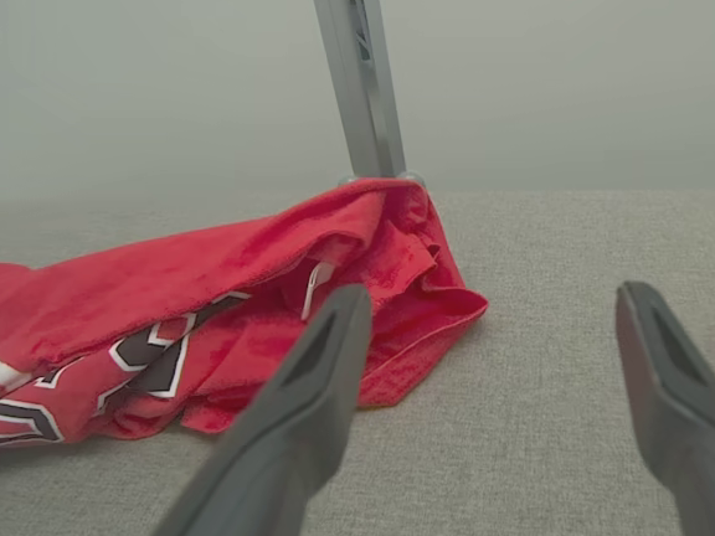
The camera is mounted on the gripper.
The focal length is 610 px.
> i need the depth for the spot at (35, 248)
roughly 0.512 m
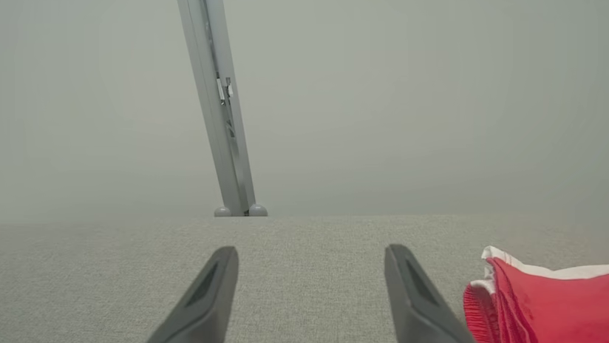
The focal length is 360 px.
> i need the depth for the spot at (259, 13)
roughly 0.657 m
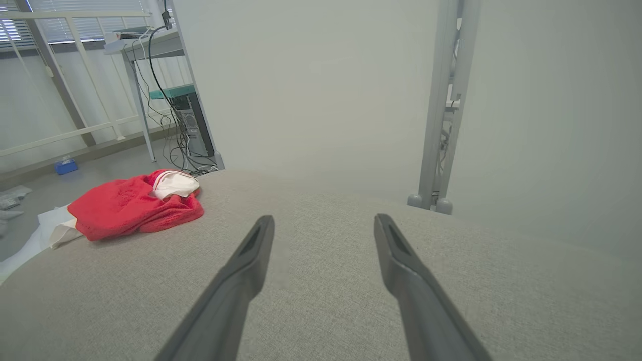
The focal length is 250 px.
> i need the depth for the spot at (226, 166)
roughly 1.233 m
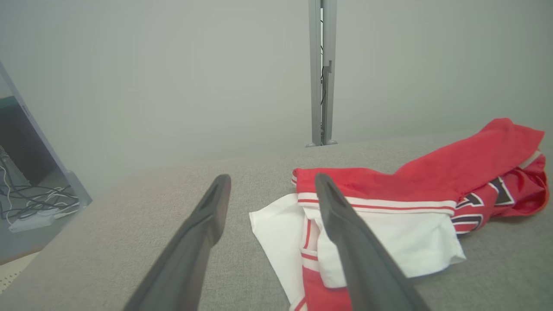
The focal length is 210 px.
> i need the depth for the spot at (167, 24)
roughly 0.572 m
